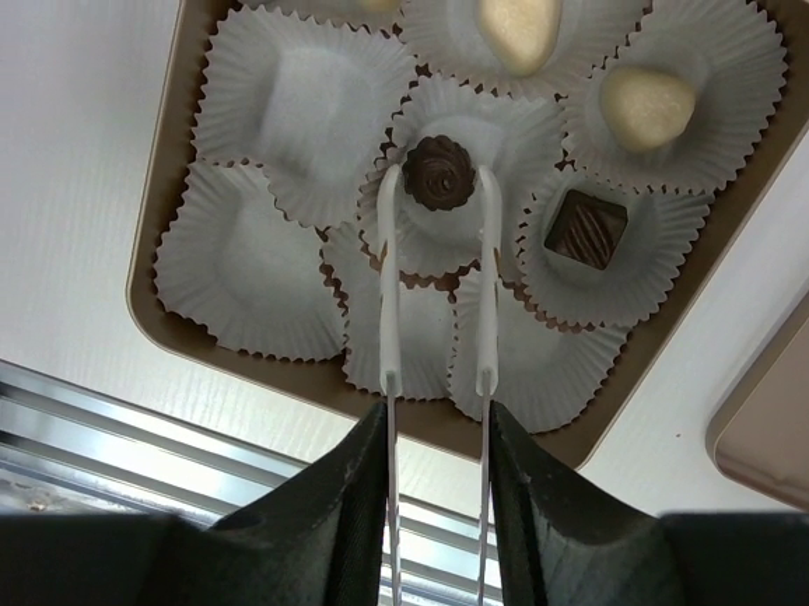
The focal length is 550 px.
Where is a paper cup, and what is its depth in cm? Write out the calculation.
Pixel: (722, 45)
Endpoints: (570, 96), (780, 96)
Size in pixels = 780 - 570 = 210 px
True size ≈ 7.1 cm
Distance = focal length · true size / size in pixels = 550 · 7.1 / 210 = 18.6 cm
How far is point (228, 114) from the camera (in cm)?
19.7
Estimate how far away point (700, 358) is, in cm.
26.2
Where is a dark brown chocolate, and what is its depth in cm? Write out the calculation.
Pixel: (440, 175)
Endpoints: (436, 137), (442, 209)
Size in pixels = √((442 - 436)² + (209 - 137)²) = 72 px
True size ≈ 2.6 cm
Distance = focal length · true size / size in pixels = 550 · 2.6 / 72 = 19.9 cm
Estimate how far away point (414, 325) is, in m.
0.23
